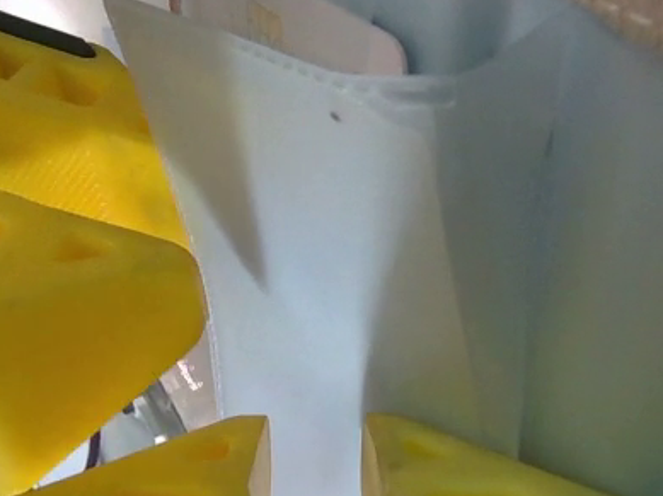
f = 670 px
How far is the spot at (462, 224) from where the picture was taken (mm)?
roughly 64 millimetres
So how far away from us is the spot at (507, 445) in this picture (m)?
roughly 0.077 metres
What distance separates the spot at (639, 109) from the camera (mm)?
roughly 52 millimetres
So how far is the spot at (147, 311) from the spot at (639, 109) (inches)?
roughly 2.3 inches
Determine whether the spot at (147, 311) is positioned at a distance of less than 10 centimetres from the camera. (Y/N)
Y
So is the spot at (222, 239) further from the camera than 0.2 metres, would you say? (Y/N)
N
